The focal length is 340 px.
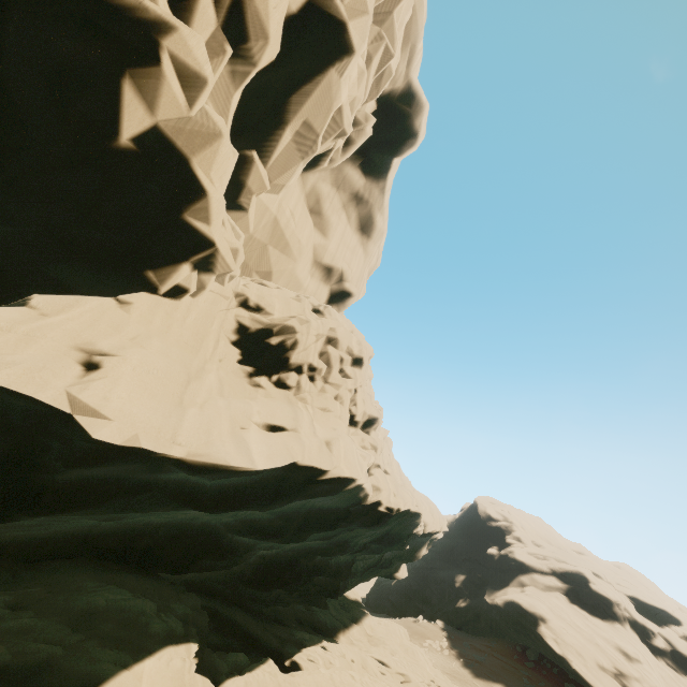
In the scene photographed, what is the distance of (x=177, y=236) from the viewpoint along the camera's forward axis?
975cm

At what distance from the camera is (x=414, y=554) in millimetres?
26891

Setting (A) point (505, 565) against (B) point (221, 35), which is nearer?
(B) point (221, 35)

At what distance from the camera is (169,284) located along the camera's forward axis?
399 inches

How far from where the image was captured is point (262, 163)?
1499 centimetres

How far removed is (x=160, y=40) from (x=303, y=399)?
32.6ft

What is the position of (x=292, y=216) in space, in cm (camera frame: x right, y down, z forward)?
(-294, -733, 1980)

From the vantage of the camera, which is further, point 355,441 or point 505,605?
point 505,605

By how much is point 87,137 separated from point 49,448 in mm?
7068

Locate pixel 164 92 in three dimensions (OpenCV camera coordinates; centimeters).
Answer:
(-435, -610, 836)

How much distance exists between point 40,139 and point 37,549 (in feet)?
43.1

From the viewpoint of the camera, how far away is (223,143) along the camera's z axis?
9.77 m

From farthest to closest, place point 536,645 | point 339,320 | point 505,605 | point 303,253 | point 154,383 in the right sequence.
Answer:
point 505,605
point 536,645
point 303,253
point 339,320
point 154,383

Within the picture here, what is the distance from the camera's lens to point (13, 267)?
29.5 feet

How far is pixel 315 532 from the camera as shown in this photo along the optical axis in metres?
13.6

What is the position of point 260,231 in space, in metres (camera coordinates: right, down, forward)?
(-4.37, -5.89, 18.05)

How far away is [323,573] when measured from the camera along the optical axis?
707 inches

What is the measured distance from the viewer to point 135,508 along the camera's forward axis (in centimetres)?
683

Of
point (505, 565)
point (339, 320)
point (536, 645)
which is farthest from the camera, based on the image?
point (505, 565)

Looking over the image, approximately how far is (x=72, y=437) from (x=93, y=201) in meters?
6.42

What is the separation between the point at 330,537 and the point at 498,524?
188 ft

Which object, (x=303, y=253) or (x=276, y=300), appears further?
(x=303, y=253)

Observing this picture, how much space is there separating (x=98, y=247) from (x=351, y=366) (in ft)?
31.7
